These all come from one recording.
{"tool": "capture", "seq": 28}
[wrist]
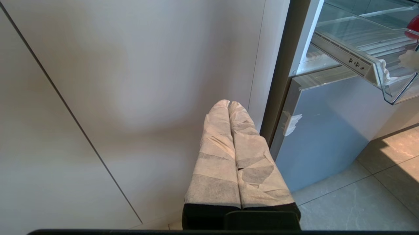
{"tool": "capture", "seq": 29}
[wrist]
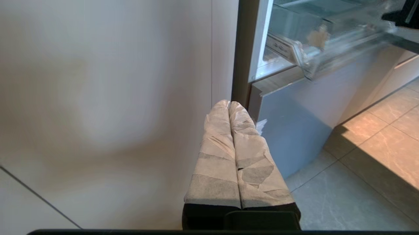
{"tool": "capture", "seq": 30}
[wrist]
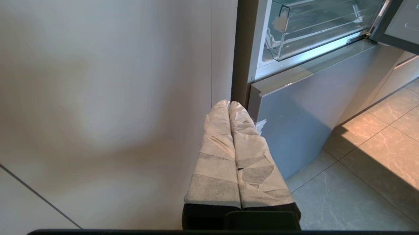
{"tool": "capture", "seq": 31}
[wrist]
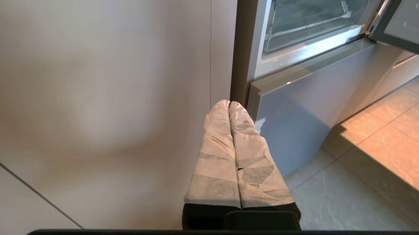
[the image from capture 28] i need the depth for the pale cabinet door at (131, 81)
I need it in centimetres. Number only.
46.0
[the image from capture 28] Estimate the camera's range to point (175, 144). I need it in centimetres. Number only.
65.7
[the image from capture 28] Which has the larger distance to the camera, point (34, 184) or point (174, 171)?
point (174, 171)
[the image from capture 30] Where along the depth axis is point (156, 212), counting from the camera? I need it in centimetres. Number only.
81.2
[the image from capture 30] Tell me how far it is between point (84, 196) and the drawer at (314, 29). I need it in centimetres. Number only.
82.3
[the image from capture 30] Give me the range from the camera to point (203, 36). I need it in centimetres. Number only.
44.9
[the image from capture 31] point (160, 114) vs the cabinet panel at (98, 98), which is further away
point (160, 114)
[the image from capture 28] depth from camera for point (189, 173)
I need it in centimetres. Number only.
80.2
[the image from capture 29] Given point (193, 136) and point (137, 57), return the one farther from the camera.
point (193, 136)
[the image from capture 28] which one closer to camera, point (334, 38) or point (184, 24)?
point (184, 24)
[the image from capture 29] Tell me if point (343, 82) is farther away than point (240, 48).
Yes.
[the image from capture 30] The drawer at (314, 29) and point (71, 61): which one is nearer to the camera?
point (71, 61)
